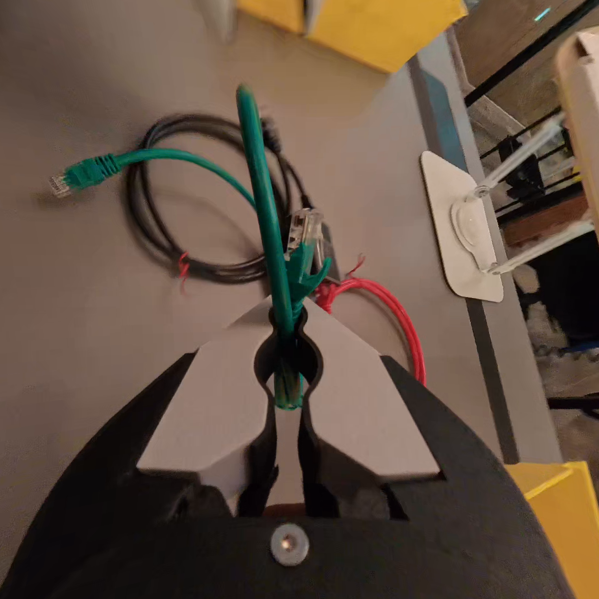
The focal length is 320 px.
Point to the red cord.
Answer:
[402, 315]

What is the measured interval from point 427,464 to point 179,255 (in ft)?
0.65

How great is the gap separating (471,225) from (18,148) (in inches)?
21.05

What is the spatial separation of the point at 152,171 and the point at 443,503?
261mm

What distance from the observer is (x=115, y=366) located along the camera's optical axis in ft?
0.60

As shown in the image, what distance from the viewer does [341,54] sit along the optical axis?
443 millimetres

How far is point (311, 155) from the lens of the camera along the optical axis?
1.149 feet

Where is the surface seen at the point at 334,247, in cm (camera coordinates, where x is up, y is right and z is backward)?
(5.1, 3.5, -32.9)

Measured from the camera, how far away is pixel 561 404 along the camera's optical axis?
5.331ft

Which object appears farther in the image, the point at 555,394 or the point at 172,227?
the point at 555,394

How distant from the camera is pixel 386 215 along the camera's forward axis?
400 millimetres

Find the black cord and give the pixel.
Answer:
(151, 231)

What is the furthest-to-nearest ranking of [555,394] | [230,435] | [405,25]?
[555,394] > [405,25] > [230,435]

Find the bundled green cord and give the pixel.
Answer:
[262,202]

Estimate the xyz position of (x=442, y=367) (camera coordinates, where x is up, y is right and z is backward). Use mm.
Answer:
(-83, 170, -380)

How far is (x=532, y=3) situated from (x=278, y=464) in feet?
12.24

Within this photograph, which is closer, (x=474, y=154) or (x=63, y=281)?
(x=63, y=281)

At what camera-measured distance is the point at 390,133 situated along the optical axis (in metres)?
0.46

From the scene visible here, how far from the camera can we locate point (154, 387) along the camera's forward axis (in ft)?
0.26

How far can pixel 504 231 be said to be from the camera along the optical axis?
2.56 m
